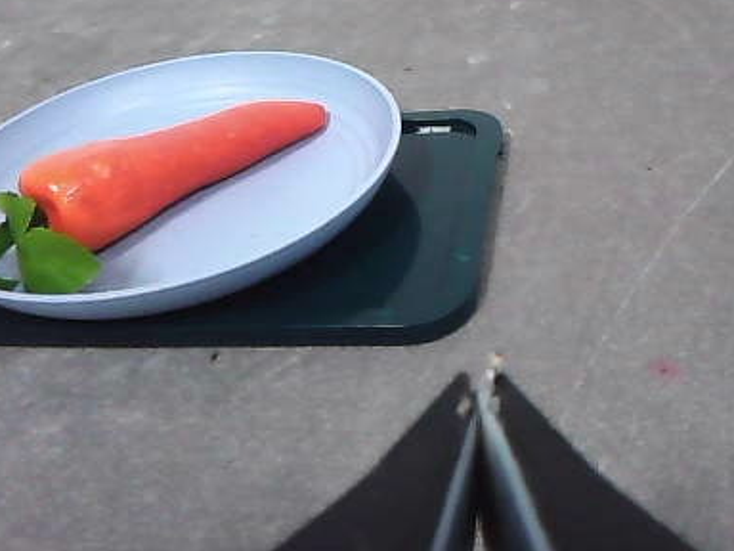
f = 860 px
In this image, is the plate at <264, 224> over 200 millimeters away from the camera?
Answer: yes
Which one is less deep in the scene, the surface at <48, 16> or the surface at <385, 284>?
Answer: surface at <385, 284>
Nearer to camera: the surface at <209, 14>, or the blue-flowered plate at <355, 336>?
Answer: no blue-flowered plate visible
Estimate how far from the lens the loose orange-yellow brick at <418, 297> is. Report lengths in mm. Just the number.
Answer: no loose orange-yellow brick in view
What's the z-distance of the surface at <216, 25> from the camera? Report lengths in mm. Just the number.
Answer: 596
Can you tell if the surface at <572, 506> is closer to the camera than the carrot at <171, 169>?
Answer: yes
